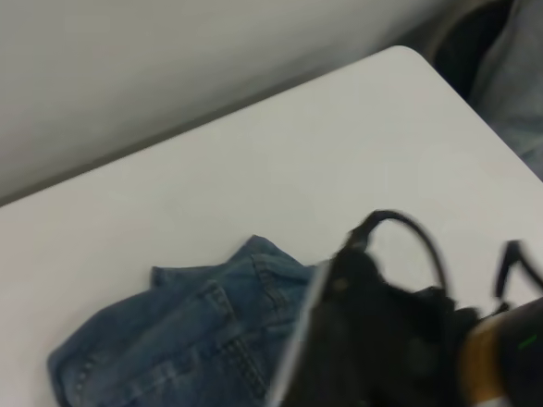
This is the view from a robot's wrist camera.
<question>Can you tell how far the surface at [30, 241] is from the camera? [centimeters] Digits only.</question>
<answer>39</answer>
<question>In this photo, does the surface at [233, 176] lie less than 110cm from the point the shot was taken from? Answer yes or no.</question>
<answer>yes</answer>
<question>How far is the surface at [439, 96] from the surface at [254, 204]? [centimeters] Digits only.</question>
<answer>27</answer>
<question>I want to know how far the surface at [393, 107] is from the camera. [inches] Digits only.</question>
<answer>23</answer>
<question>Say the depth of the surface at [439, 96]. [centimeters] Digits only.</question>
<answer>61</answer>
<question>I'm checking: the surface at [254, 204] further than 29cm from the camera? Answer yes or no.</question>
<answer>yes</answer>
